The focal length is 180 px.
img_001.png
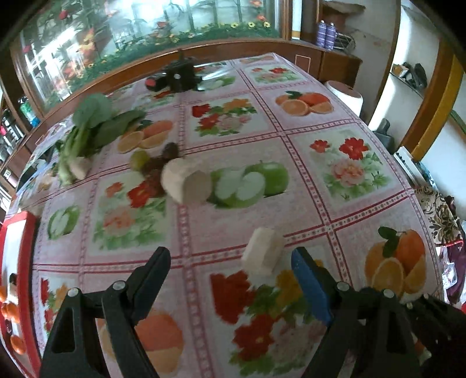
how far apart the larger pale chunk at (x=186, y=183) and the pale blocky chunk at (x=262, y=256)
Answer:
8 cm
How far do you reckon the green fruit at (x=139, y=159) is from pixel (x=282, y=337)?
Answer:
21 cm
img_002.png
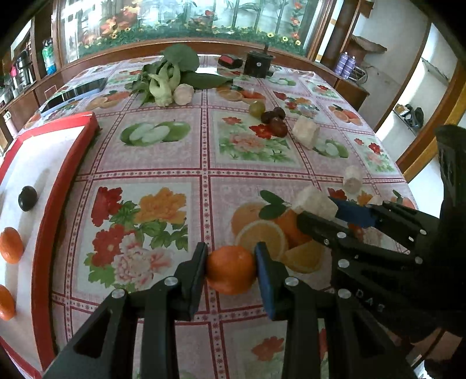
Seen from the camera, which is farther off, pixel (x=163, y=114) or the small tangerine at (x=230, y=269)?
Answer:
pixel (x=163, y=114)
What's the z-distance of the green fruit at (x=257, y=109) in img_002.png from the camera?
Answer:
22 cm
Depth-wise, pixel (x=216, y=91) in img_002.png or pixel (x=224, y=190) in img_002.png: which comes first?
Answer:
pixel (x=224, y=190) in img_002.png
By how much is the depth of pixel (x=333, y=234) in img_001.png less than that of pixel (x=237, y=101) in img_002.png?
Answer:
12 cm
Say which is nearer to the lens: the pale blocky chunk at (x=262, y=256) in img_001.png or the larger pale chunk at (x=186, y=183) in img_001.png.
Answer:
the pale blocky chunk
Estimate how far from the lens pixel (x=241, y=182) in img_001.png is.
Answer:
17 cm
